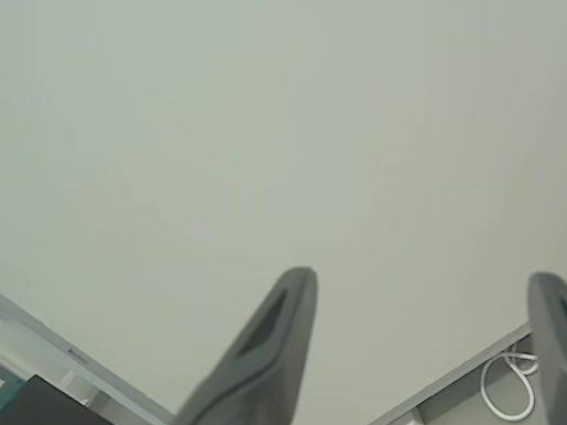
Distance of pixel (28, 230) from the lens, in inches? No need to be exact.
34 inches.
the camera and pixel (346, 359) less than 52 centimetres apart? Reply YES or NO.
NO
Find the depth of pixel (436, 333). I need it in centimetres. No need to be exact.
Approximately 79 centimetres.
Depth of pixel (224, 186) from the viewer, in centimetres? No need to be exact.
Pixel (224, 186) sits about 76 centimetres away.
